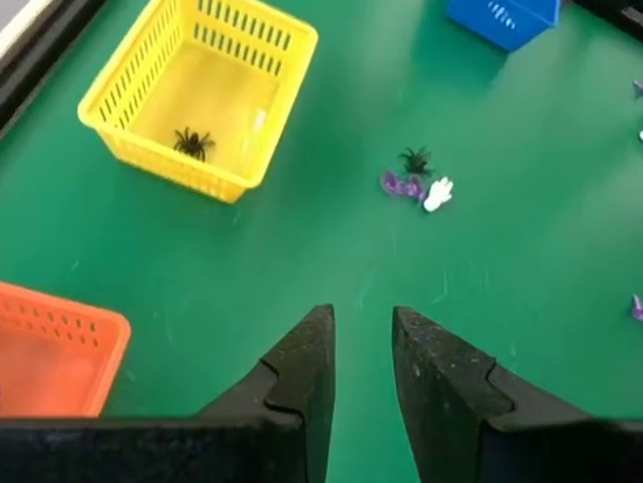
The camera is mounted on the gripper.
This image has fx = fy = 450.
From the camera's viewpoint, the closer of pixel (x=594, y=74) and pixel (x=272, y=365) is pixel (x=272, y=365).
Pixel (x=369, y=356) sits 12.6 inches from the camera.
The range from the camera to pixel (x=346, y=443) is 11.5 inches.
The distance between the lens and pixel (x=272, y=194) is 13.5 inches.
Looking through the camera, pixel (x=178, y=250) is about 12.0 inches away.
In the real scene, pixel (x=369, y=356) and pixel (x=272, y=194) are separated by 5.6 inches, point to point.
